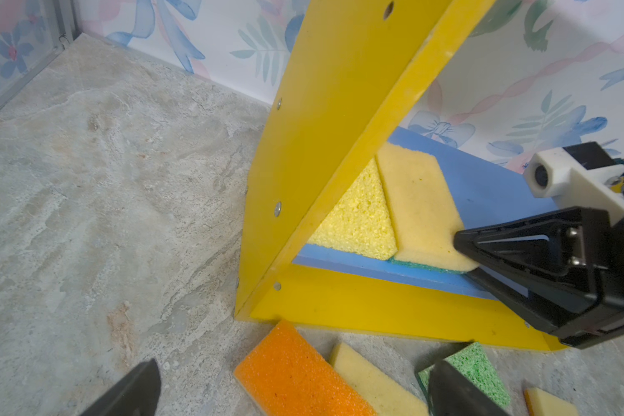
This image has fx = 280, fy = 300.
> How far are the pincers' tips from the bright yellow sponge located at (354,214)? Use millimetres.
About 137 millimetres.
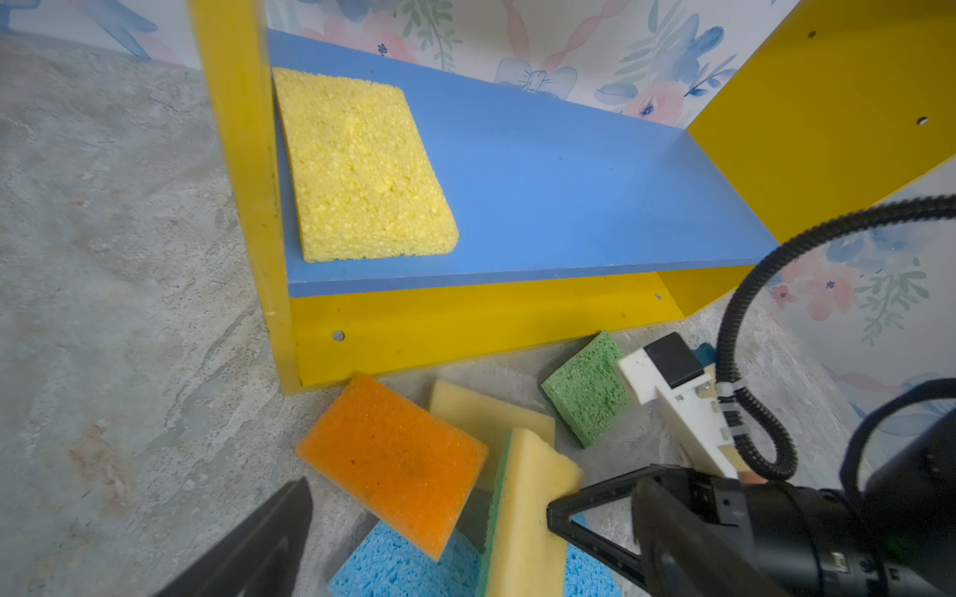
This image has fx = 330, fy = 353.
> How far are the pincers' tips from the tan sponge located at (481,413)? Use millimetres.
About 194 millimetres.
